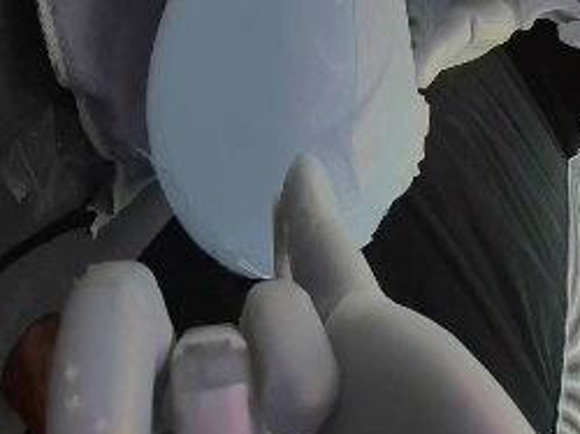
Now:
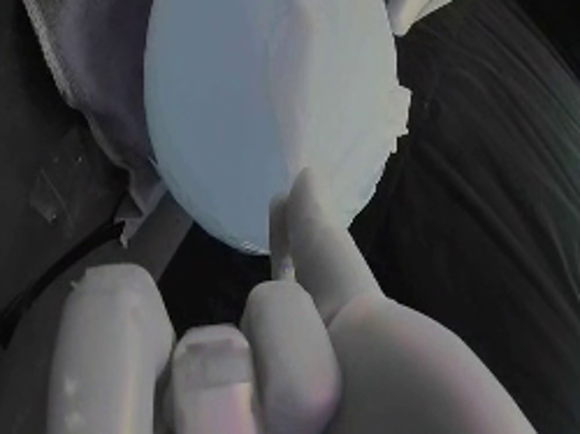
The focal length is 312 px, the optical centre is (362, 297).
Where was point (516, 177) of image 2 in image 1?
[491, 232]
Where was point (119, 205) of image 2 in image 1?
[94, 194]
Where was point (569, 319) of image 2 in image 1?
[529, 376]
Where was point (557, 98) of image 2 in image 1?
[539, 162]
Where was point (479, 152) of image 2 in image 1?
[458, 201]
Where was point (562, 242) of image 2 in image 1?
[529, 301]
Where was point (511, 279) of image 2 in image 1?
[477, 331]
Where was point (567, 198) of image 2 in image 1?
[538, 259]
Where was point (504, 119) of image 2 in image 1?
[486, 173]
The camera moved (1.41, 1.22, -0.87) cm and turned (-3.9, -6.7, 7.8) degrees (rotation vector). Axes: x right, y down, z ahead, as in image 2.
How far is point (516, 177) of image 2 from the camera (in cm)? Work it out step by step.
In image 1: (491, 232)
Lens distortion: too large to triangulate
Estimated depth ≈ 123.6 cm
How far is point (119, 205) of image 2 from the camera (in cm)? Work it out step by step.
In image 1: (94, 194)
Lens distortion: too large to triangulate
Estimated depth ≈ 20.8 cm
